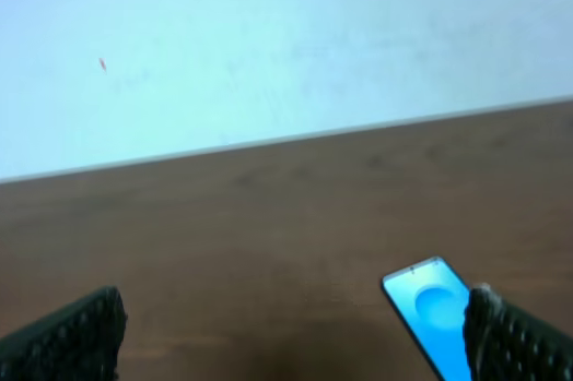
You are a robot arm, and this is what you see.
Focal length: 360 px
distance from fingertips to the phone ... 28.9 centimetres
